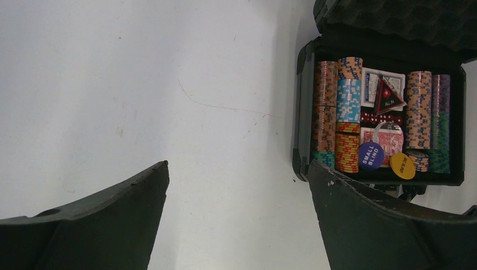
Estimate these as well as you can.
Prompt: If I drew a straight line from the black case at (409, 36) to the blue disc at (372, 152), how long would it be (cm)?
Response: ~19.3 cm

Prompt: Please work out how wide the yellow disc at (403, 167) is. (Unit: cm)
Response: About 4.8 cm.

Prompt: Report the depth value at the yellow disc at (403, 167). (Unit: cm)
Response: The depth is 40.2 cm.

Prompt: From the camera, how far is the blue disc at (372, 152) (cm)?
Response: I'd estimate 39.1 cm.

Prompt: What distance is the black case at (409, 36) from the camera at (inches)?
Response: I'd estimate 15.0 in.

